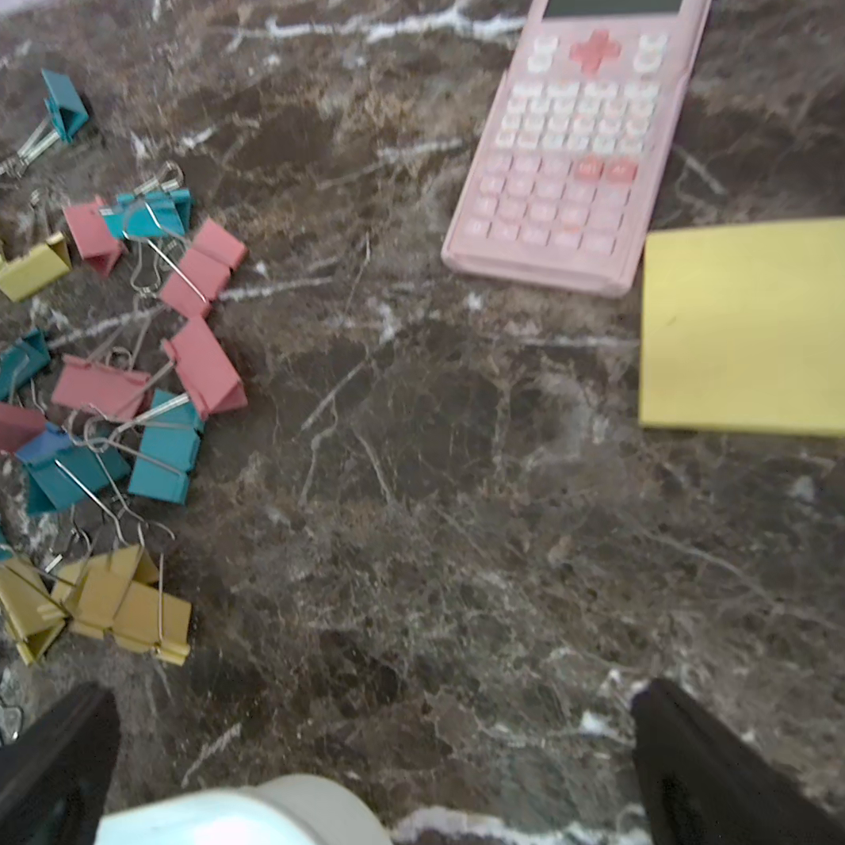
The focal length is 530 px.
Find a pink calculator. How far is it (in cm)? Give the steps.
Location: (583, 120)
Edge pixels: (501, 81), (674, 129)
Size in pixels = sqrt((674 - 501)^2 + (129 - 81)^2) = 180 px
Real size ≈ 8.2 cm
Distance from the camera = focal length * real size / size in pixels = 530 * 8.2 / 180 = 24.1 cm
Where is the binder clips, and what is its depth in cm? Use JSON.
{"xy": [100, 386], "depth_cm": 29.0}
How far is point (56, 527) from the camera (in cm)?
30.5
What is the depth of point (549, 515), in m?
0.212
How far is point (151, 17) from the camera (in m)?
0.412
